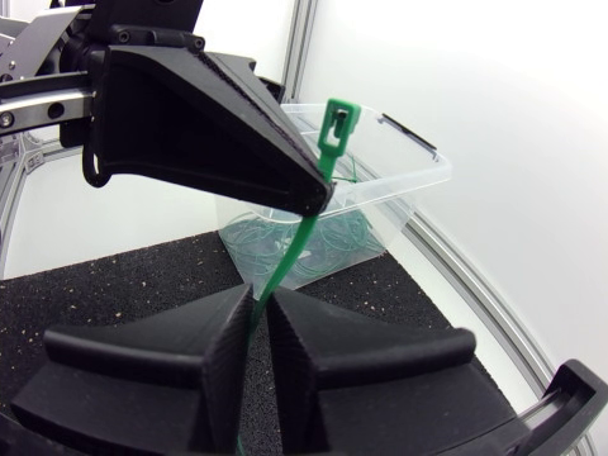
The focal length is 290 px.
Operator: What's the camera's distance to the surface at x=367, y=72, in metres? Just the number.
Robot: 0.537
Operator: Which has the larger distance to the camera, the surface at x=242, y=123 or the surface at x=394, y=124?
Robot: surface at x=394, y=124
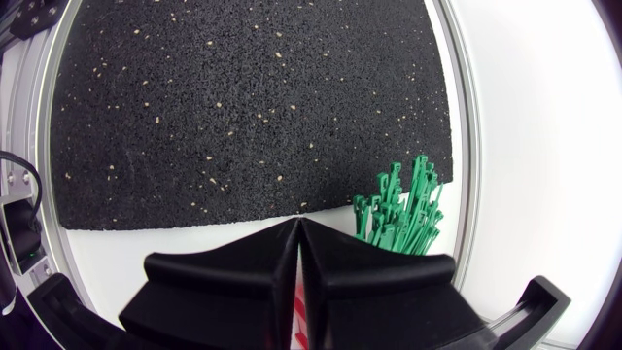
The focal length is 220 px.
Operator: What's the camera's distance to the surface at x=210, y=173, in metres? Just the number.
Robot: 0.188
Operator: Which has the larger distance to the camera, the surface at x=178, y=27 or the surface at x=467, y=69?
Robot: surface at x=467, y=69
